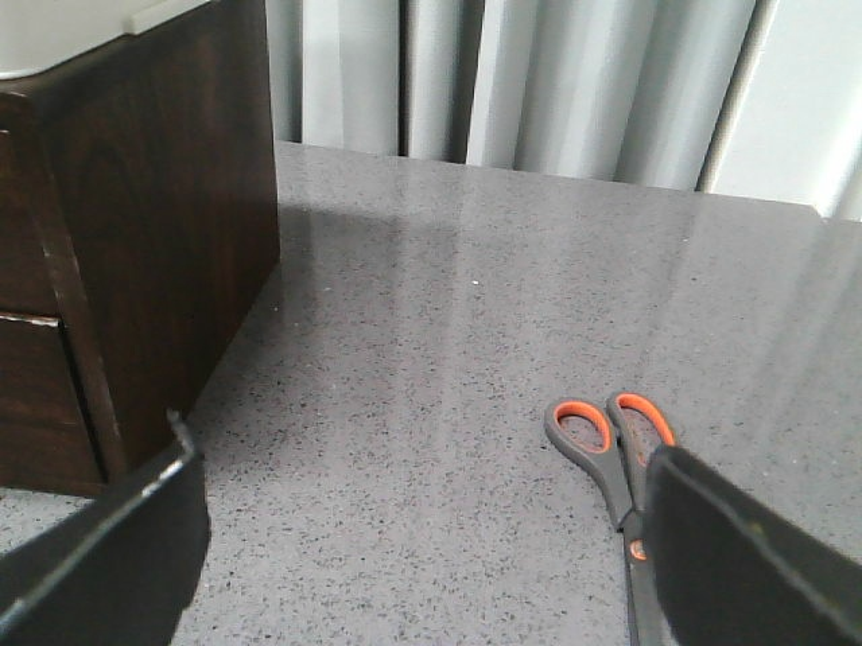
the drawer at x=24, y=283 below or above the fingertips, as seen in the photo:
Above.
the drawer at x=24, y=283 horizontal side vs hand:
Left.
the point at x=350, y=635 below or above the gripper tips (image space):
Below.
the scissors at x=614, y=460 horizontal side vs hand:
Right.
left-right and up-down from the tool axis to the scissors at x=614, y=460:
10.3 centimetres to the right, 14.0 centimetres down.
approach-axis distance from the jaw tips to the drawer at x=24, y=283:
15.0 centimetres.
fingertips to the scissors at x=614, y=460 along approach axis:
21.9 centimetres.
